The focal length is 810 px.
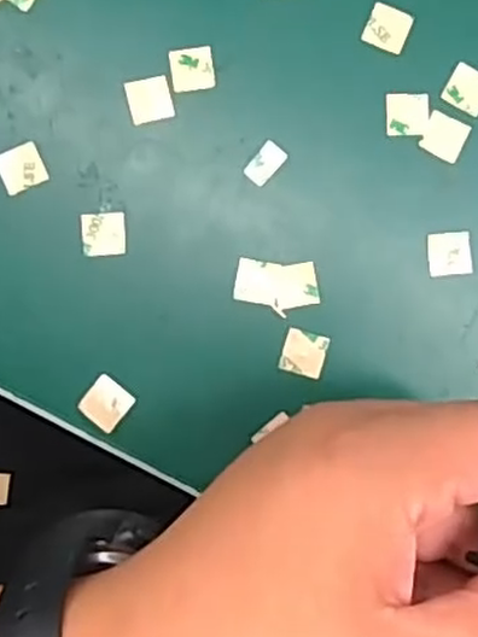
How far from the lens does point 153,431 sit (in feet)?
0.977

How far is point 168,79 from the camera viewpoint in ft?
0.973

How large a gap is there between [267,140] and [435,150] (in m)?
0.062

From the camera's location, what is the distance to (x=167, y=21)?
11.66 inches

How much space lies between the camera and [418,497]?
0.647 ft

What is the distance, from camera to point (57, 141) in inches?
11.80

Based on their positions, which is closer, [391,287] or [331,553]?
[331,553]

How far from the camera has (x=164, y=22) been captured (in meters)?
0.296

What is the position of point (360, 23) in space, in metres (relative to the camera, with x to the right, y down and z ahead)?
(0.045, -0.110, 0.293)

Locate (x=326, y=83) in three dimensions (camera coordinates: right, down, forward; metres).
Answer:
(0.033, -0.087, 0.294)

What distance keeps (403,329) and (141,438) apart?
0.335 ft

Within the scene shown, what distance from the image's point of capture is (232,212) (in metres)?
0.297

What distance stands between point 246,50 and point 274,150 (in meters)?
0.038

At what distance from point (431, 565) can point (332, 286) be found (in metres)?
0.102

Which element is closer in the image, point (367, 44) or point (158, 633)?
point (158, 633)

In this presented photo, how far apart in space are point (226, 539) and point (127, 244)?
13.3 cm

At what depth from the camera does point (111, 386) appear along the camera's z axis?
0.984 ft

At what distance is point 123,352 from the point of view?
0.301 metres

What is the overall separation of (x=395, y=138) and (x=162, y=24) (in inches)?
3.76

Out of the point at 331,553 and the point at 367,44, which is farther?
the point at 367,44

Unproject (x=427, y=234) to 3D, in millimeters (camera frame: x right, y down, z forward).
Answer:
(69, -31, 293)
